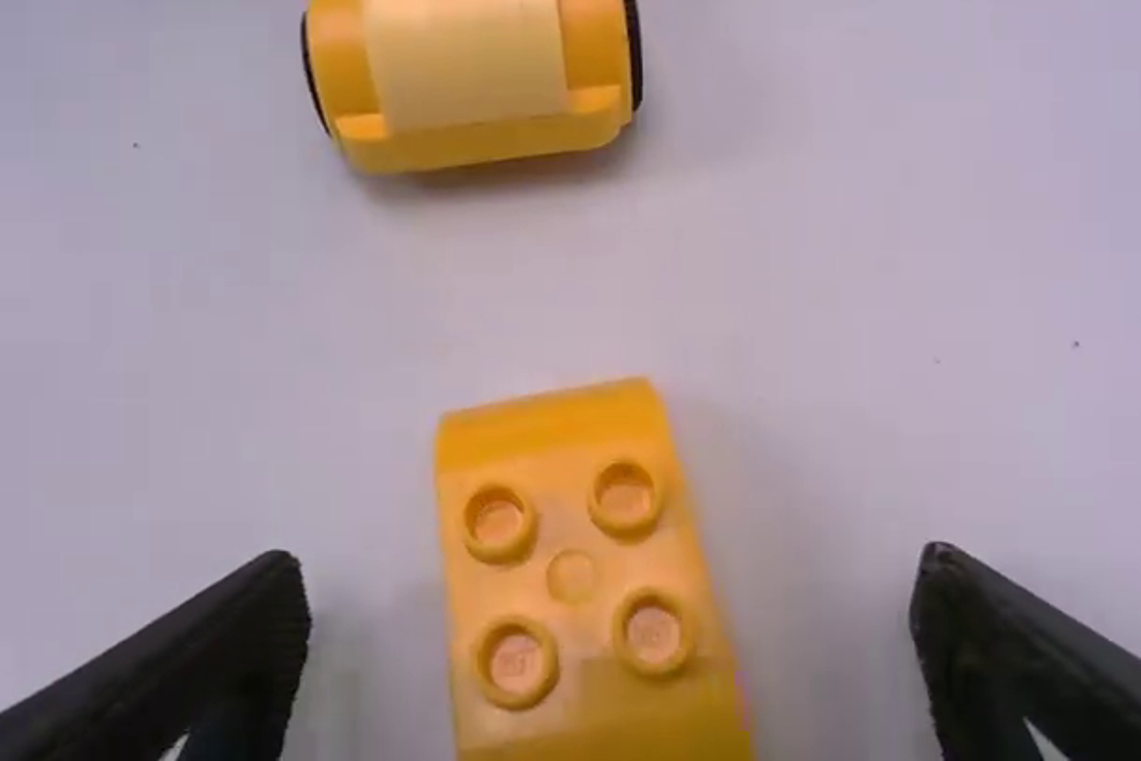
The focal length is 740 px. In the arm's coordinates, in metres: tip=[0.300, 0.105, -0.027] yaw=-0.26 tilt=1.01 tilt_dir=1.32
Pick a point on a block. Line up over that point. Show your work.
Block: pixel (585, 581)
Spot straight below the gripper: (607, 589)
Gap right in the image ≈ -0.003 m
Gap up in the image ≈ -0.002 m
Image right, in the arm's axes = (cos(yaw), sin(yaw)) = (cos(-0.26), sin(-0.26)) = (0.966, -0.257)
Image up, in the arm's axes = (-sin(yaw), cos(yaw)) = (0.257, 0.966)
Move = gap right × image right + gap up × image up = -0.003 × (0.966, -0.257) + (-0.002) × (0.257, 0.966) = (-0.003, -0.001) m
Goal = tip + move = (0.300, 0.105) + (-0.003, -0.001) = (0.297, 0.104) m
Distance to move = √((-0.003)² + (-0.001)²) = 0.003 m
Lined up before moving (within 0.02 m)? 0.003 < 0.02, so yes
